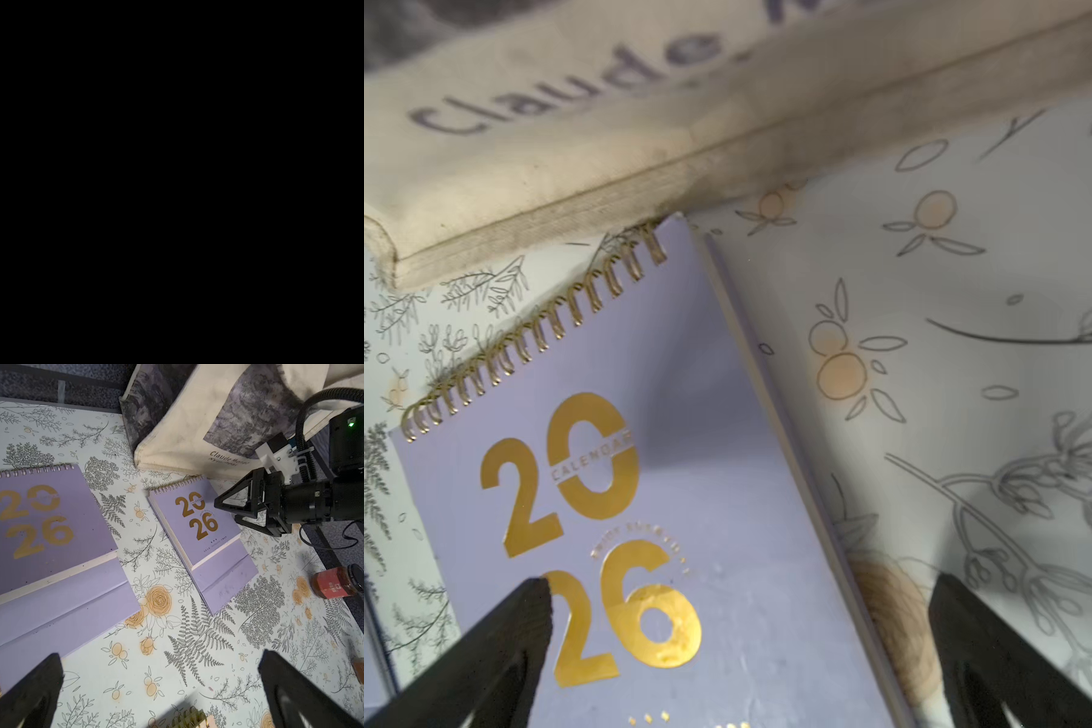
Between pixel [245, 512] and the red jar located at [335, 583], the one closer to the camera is pixel [245, 512].
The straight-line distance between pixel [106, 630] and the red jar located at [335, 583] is 18.7 in.
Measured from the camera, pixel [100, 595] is 9.8 in away.
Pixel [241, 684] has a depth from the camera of 12.4 in.
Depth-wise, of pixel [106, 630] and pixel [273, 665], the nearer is pixel [273, 665].
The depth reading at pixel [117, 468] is 13.2 in.
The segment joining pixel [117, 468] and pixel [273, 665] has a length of 13.1 in.
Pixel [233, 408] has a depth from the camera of 13.1 in.
